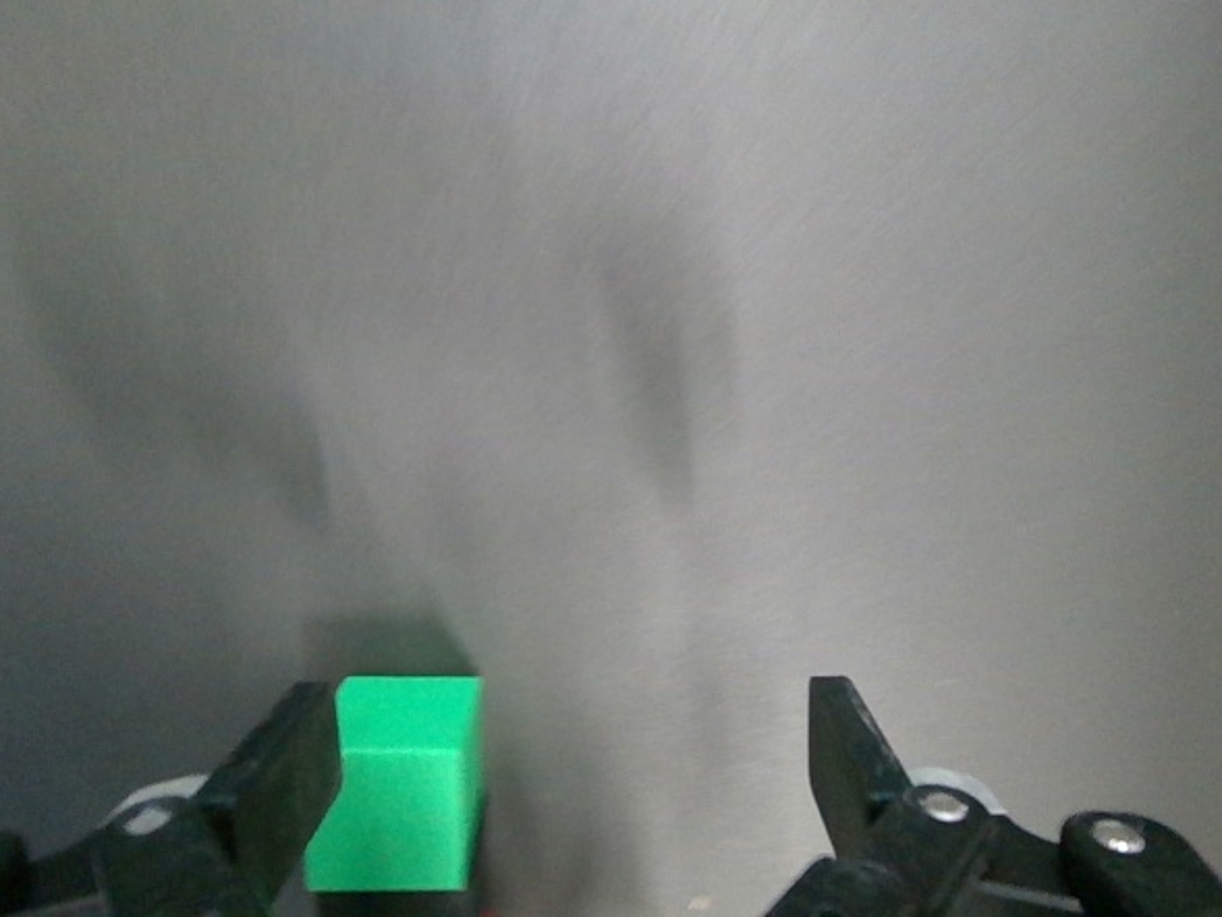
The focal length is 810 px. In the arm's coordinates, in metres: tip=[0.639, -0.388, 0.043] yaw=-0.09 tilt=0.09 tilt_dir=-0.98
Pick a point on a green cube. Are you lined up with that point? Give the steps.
Green cube: pixel (397, 832)
Spot straight below the gripper: (577, 627)
Error right in the image ≈ -0.041 m
Error up in the image ≈ -0.031 m
Image right, in the arm's axes = (cos(yaw), sin(yaw)) = (cos(-0.09), sin(-0.09)) = (0.996, -0.090)
Image up, in the arm's axes = (-sin(yaw), cos(yaw)) = (0.090, 0.996)
Move = error right × image right + error up × image up = -0.041 × (0.996, -0.090) + (-0.031) × (0.090, 0.996) = (-0.044, -0.027) m
Target = tip + move = (0.639, -0.388) + (-0.044, -0.027) = (0.595, -0.415) m
Length of the move = √((-0.044)² + (-0.027)²) = 0.052 m
Lined up (within 0.02 m)? 0.052 ≥ 0.02, so no
